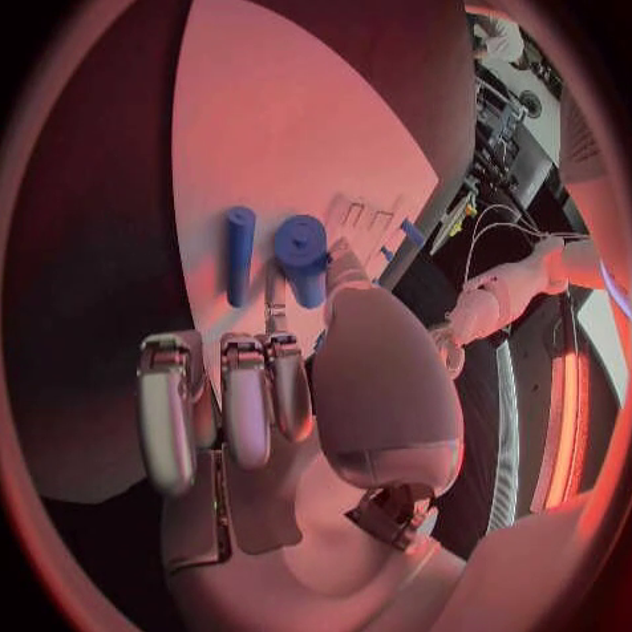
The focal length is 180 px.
Straight-line distance, point (319, 136) to point (215, 282)? Measure in centimetres. Reply in plain English. -> About 9.3 cm.
Calculate the distance from point (323, 179) to point (207, 223). Measure in centimetres. Reply in plain English. -> My estimate is 7.5 cm.
Length of the straight line joining point (264, 202) and point (291, 316)? Measure in centimetres. Reply in plain English. -> Looks like 12.6 cm.
